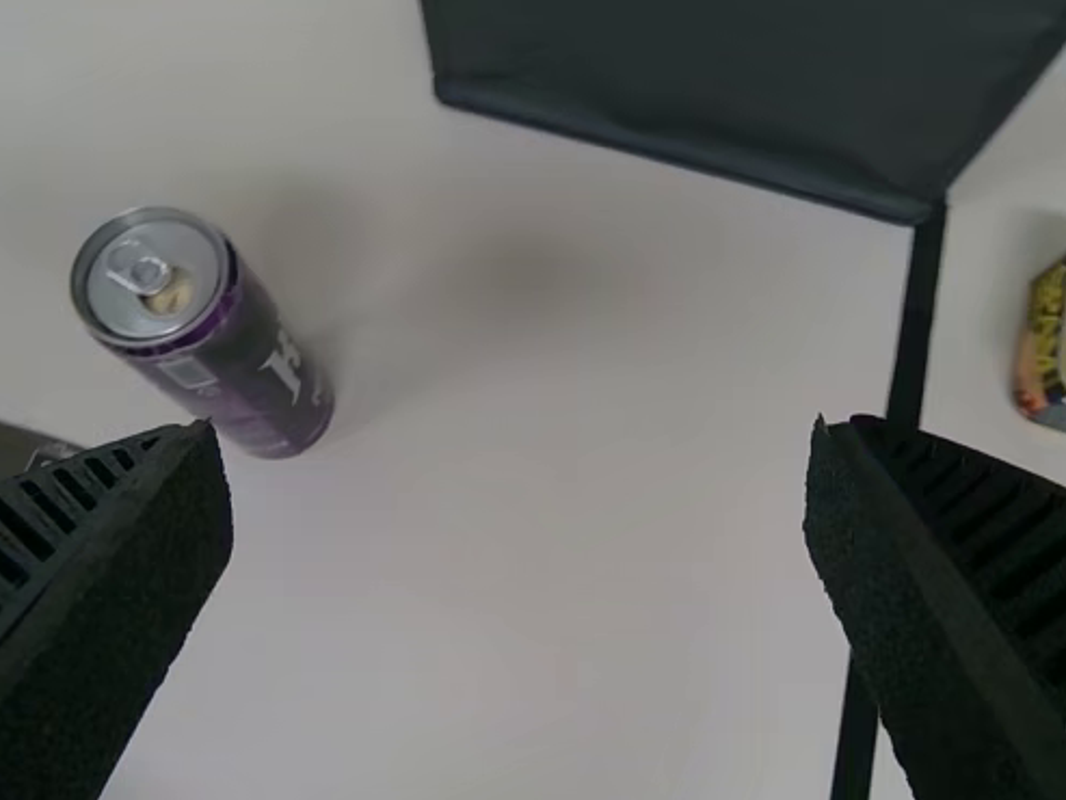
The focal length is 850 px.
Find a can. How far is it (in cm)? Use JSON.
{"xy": [167, 292], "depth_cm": 29.2}
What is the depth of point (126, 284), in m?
0.290
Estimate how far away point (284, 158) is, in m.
0.482
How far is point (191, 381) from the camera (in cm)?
31.3
